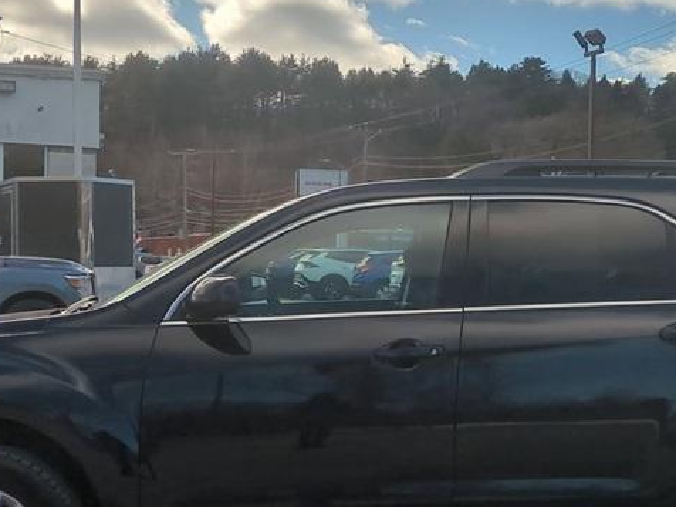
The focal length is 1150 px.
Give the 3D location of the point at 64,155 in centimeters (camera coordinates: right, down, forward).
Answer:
(-675, -240, 2878)

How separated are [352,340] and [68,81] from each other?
2585 cm

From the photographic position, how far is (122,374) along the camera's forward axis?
417 cm

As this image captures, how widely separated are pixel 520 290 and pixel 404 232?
51 cm

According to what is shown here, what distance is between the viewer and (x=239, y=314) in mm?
4298

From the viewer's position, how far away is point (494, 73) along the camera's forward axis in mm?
59442

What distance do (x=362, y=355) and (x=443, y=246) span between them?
552 mm

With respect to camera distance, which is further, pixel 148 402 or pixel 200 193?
pixel 200 193

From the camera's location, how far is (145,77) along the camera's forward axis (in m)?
69.5

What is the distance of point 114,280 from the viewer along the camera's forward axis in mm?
19866

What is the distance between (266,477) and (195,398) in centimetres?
39

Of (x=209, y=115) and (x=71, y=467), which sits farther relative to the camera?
(x=209, y=115)

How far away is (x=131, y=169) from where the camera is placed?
6524 cm

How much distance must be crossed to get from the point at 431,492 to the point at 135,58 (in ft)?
229

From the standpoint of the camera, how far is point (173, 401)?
13.6ft

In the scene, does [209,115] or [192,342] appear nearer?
[192,342]

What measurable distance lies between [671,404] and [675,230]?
2.27 ft

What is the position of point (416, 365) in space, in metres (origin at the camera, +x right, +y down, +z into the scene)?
(0.29, 0.41, 4.19)

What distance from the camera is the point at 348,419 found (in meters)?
4.15

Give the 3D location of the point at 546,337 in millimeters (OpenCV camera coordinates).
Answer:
(771, 311, 4224)

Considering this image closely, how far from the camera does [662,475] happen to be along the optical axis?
4.16 metres
